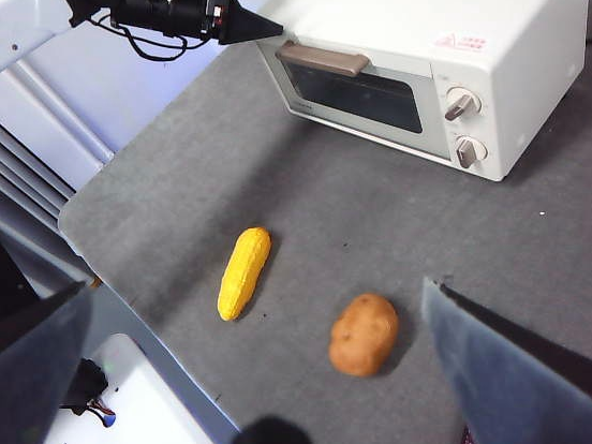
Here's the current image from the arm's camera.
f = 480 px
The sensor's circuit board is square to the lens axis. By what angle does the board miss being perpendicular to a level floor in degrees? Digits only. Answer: 50
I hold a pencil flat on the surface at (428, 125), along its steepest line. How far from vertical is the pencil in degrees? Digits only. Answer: 0
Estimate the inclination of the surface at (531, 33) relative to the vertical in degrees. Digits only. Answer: 3
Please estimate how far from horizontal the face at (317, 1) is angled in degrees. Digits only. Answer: 0
